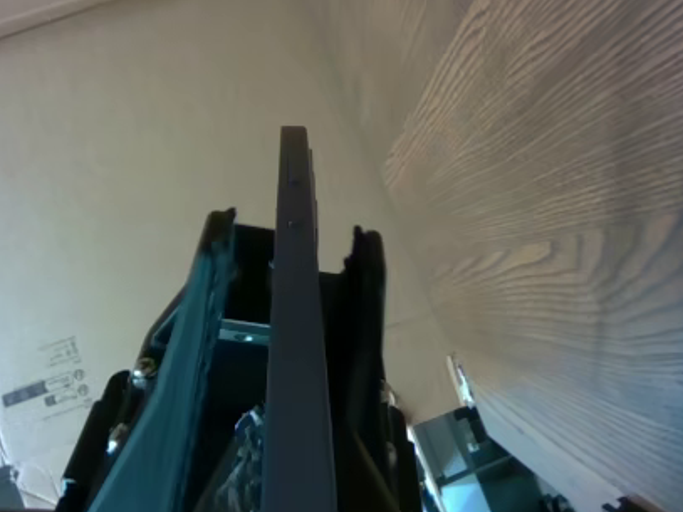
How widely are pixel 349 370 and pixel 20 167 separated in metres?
0.909

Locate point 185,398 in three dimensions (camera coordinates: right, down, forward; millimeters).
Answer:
(-33, 30, 115)

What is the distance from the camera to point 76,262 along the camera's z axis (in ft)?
2.731

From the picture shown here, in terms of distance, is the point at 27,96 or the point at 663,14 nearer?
the point at 663,14

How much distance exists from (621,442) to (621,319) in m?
0.119

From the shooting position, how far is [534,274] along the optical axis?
43.2 cm

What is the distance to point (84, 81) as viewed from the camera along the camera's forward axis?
2.806ft

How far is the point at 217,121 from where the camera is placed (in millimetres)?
860

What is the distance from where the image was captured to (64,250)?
2.734 feet

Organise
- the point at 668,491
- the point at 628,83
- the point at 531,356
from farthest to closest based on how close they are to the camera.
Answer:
the point at 531,356 > the point at 668,491 > the point at 628,83

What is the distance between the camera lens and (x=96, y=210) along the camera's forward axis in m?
0.841

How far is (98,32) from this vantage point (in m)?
0.860

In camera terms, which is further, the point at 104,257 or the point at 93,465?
the point at 104,257

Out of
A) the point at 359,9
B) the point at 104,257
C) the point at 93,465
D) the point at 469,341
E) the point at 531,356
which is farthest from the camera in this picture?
the point at 104,257

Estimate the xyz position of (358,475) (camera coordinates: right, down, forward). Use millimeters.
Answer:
(2, 28, 71)

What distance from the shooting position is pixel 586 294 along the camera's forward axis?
36.4 centimetres

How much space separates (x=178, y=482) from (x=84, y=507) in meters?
0.041

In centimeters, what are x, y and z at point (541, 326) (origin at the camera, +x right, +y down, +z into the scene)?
(16.4, 5.8, 45.8)

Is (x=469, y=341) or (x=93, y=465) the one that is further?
(x=469, y=341)

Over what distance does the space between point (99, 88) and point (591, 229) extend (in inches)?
31.41

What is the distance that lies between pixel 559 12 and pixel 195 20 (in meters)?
0.737

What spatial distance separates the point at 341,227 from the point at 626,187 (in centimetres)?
59.2

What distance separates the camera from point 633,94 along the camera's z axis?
24.7 centimetres
